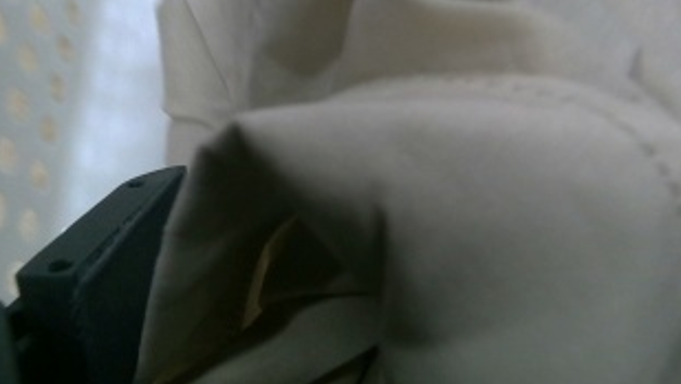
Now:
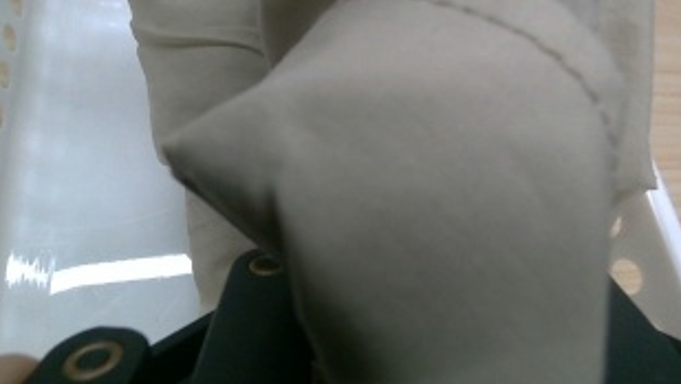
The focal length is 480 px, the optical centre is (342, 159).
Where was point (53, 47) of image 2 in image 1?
[110, 57]
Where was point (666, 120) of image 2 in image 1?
out of view
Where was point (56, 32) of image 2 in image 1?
[112, 41]
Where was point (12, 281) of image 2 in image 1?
hidden
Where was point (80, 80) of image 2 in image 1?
[134, 92]
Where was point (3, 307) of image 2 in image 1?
hidden
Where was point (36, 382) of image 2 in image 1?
on the gripper
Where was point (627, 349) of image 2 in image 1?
on the gripper
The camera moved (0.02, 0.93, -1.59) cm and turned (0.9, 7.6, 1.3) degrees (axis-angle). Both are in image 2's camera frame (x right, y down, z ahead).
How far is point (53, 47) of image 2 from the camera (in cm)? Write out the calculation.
Same point in image 1: (110, 57)
Lens distortion: small
With the camera's turn undone = (110, 57) rotated by (-0.9, -7.6, -1.3) degrees = (24, 64)
Disparity in x = 24 - 53 = -29 px
Pixels from centre = 24 - 342 = -318 px
Depth = (focal length × move right - pixels from centre × move ahead) / disparity = (480 × 0.02 - (-318) × (-1.59)) / (-29) = (9.6 - 505.62) / (-29) = -496.02 / (-29) = 17.1 cm
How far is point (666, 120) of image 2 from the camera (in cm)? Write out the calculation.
Same point in image 1: out of view, so can't triangulate
Depth by eye ≈ 23.2 cm
